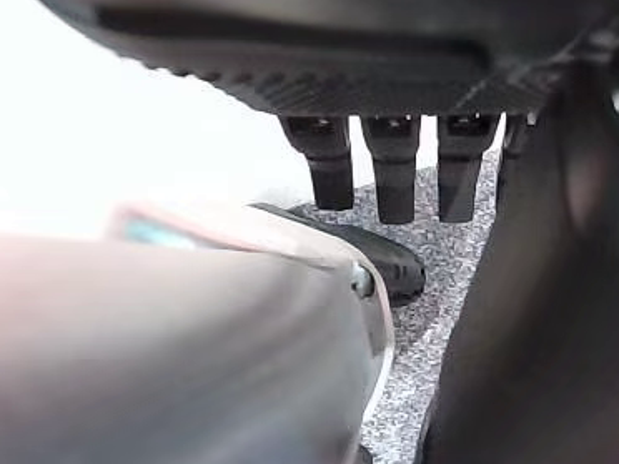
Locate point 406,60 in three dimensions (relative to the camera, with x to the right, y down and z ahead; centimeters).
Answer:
(1.2, -2.1, 6.1)

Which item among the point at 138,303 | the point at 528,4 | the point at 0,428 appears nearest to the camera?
the point at 528,4

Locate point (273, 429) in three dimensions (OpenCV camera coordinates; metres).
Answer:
(-0.008, 0.047, 0.122)

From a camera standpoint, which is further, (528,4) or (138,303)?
(138,303)

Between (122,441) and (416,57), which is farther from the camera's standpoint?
(122,441)

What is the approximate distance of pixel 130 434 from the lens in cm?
9.5

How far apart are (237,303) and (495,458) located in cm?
7.5

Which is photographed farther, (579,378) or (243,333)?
(243,333)

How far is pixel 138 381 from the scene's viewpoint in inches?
4.00

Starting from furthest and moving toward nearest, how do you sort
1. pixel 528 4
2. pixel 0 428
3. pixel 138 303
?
pixel 138 303
pixel 0 428
pixel 528 4

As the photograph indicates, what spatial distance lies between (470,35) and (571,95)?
1.5cm

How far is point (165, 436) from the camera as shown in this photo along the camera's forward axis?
100 mm

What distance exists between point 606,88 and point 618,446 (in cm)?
5.0

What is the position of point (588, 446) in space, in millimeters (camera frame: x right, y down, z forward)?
(41, 32, 67)

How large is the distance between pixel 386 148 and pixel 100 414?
11.0 centimetres

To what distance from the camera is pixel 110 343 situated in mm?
102

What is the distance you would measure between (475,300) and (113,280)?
73 mm

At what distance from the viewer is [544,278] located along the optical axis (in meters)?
0.06

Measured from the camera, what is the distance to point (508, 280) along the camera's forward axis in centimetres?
6.9

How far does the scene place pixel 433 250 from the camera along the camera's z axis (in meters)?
0.52

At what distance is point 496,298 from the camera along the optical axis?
2.84 inches

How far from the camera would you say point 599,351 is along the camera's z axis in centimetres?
5.8

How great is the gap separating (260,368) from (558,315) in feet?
0.27
